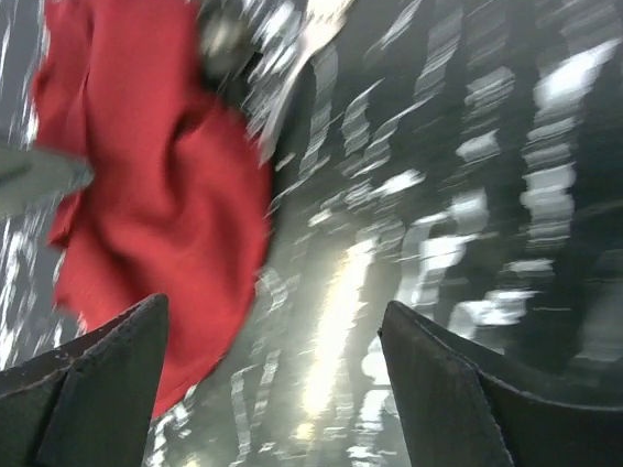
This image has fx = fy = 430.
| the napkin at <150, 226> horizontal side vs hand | left |
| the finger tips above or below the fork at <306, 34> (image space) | below |
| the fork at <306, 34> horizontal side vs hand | right |
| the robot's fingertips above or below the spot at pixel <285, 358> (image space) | above |
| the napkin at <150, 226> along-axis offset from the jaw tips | 12 centimetres |
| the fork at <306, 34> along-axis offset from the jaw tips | 22 centimetres |
